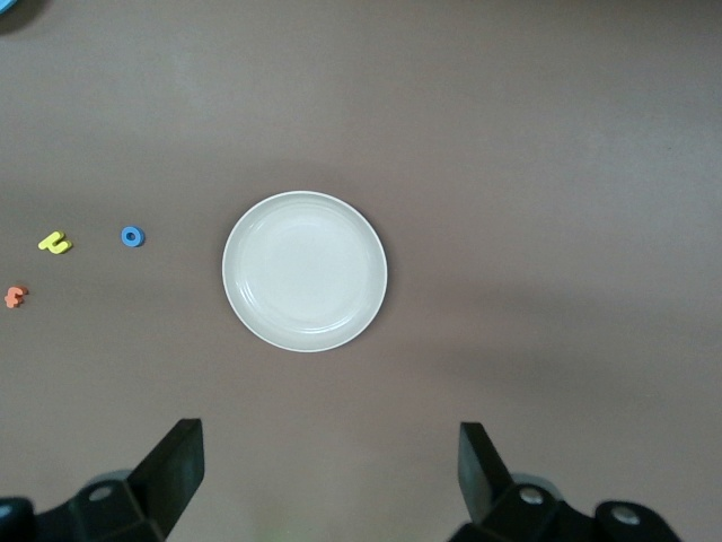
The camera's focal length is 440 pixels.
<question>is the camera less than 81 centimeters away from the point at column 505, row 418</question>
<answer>Yes.</answer>
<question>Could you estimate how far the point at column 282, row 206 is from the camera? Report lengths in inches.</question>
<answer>It's 21 inches away.</answer>
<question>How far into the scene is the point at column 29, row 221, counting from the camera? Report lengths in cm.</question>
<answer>The depth is 54 centimeters.</answer>
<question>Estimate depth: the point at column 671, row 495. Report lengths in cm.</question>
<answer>The depth is 61 centimeters.</answer>
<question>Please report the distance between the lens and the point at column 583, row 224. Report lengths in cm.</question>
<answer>Roughly 53 centimeters.</answer>
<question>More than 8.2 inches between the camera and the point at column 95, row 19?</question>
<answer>Yes.</answer>
